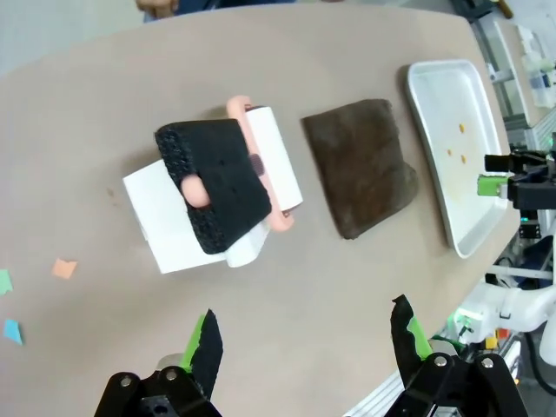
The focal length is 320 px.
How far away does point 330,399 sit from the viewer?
0.40 meters

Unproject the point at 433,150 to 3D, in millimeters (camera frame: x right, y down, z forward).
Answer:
(252, -100, 460)

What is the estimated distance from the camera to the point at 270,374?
359 mm

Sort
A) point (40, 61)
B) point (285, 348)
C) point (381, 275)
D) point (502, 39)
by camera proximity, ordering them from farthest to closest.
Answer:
point (502, 39)
point (381, 275)
point (285, 348)
point (40, 61)

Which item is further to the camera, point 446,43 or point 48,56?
point 446,43

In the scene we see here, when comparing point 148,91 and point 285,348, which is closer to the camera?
point 148,91

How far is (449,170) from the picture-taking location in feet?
1.71

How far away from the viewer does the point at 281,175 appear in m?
0.30

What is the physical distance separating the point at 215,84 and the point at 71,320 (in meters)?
0.29

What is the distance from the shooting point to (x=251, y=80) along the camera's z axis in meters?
0.35

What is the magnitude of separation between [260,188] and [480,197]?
56.6 cm

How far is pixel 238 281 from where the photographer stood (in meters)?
0.34

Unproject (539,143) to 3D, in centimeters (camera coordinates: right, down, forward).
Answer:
(144.9, -38.4, 128.6)

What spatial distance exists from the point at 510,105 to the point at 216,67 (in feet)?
9.70

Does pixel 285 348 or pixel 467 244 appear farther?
pixel 467 244

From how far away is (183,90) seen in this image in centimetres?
31.0

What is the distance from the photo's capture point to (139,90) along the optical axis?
0.947 feet

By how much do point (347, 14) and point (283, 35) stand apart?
141mm

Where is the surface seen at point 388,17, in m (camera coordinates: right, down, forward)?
(0.199, -0.349, 0.464)

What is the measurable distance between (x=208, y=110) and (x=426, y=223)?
0.39m

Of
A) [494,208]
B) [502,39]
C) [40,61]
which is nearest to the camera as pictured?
[40,61]

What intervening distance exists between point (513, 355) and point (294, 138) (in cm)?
117.9

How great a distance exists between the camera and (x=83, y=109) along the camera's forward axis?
26.3 centimetres
